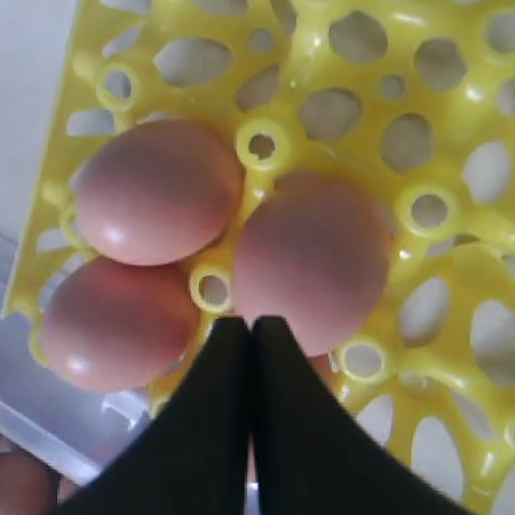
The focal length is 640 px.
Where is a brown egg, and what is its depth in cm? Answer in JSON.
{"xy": [159, 195], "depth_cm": 17.2}
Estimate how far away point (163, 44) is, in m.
0.204
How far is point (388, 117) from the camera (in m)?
0.177
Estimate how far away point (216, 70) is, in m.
0.214
